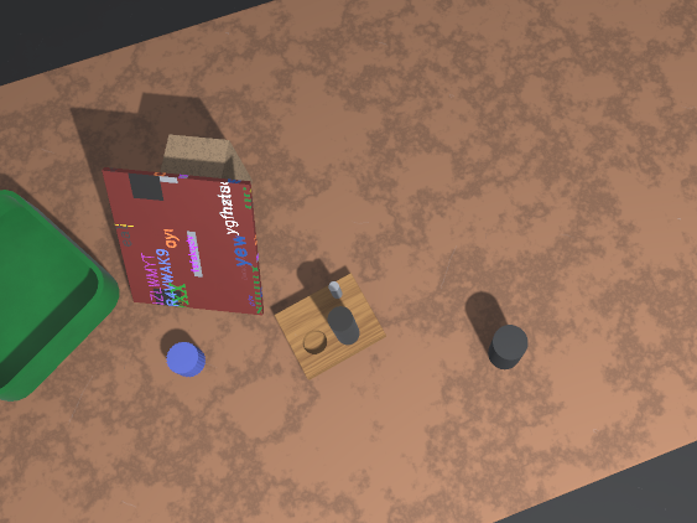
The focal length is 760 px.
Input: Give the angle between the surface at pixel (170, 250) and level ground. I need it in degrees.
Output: 56 degrees.
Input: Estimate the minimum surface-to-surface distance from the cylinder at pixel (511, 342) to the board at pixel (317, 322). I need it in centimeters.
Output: 9.4cm.
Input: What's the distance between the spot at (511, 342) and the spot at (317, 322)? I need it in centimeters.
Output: 17.6cm.
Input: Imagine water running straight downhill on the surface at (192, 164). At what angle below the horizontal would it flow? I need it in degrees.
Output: 0 degrees.
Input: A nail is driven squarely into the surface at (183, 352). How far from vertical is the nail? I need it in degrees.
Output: 0 degrees.
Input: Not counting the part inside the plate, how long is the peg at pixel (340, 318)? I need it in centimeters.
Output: 6.2cm.
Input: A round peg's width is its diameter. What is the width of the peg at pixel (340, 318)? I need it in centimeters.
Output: 2.1cm.
